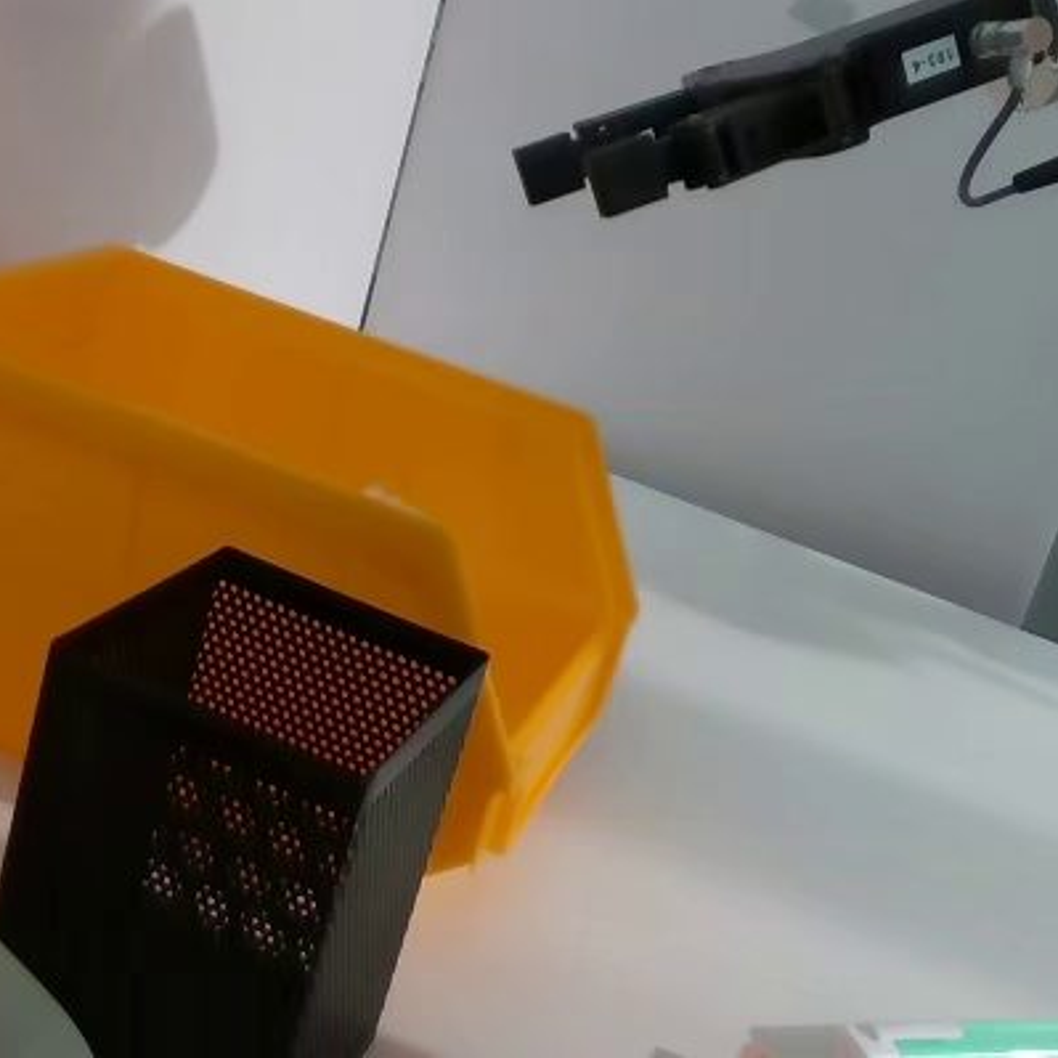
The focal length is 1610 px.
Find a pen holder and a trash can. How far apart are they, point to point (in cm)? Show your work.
Pen holder: at (245, 823), depth: about 32.6 cm
Trash can: at (165, 452), depth: about 42.8 cm
Difference in the image plane: about 8.5 cm
Depth difference = 42.8 - 32.6 = 10.2 cm
Distance = sqrt(difference in the image plane^2 + depth difference^2) = sqrt(8.5^2 + 10.2^2) = 13.3 cm
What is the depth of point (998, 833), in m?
0.61
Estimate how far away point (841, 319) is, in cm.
86.2
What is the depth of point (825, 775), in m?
0.61
